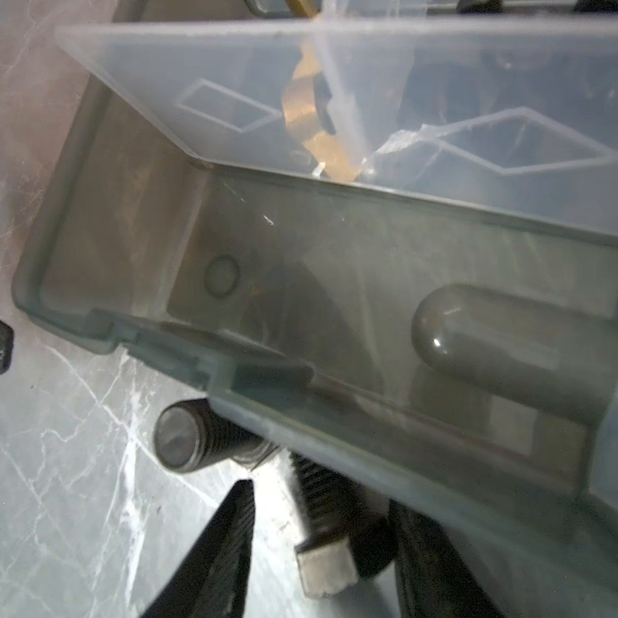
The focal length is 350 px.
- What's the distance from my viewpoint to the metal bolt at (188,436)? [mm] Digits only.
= 79
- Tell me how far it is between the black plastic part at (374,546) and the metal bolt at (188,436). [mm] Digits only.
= 52
